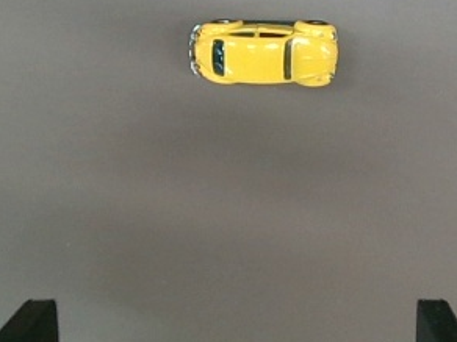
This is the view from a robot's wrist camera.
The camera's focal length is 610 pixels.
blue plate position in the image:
no blue plate in this image
length of the car:
10.8 centimetres
